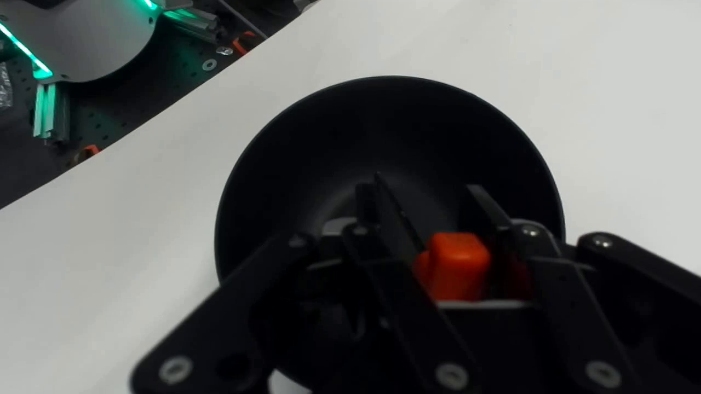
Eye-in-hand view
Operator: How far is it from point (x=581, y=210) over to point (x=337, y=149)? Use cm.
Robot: It's about 16.9 cm.
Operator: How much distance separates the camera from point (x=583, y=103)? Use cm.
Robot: It's 30.5 cm away.
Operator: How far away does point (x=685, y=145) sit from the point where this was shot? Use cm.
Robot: It's 27.0 cm away.
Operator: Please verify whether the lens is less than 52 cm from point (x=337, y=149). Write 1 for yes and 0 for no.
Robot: 1
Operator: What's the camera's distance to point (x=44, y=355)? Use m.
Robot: Around 0.290 m.
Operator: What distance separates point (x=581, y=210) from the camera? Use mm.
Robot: It's roughly 261 mm from the lens.
